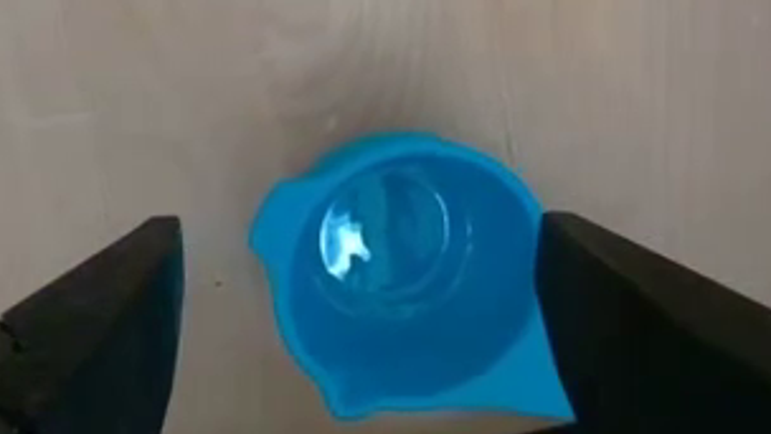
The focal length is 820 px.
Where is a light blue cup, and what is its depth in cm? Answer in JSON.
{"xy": [401, 267], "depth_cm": 21.9}
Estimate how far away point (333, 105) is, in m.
0.21
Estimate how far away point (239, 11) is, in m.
0.20
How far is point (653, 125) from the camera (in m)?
0.23
